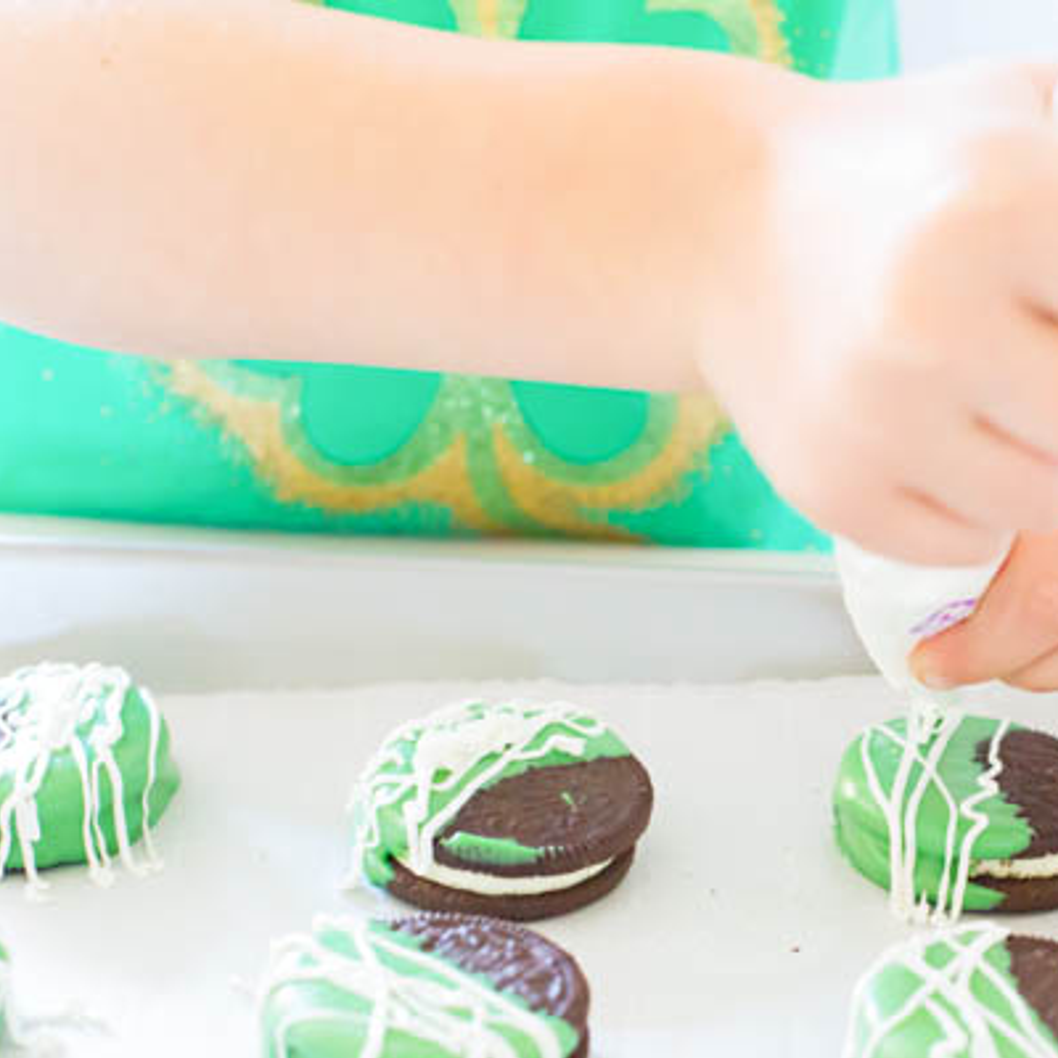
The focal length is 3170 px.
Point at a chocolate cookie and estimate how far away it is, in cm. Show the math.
Location: (424, 1032)
Endpoints: (260, 1022), (588, 1043)
Size in pixels = √((588 - 260)² + (1043 - 1022)²) = 329 px
Real size ≈ 4.8 cm
Depth = focal length × real size / size in pixels = 3170 × 4.8 / 329 = 46.2 cm
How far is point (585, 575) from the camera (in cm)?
57.0
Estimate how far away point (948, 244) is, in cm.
37.2
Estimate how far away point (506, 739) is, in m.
0.54
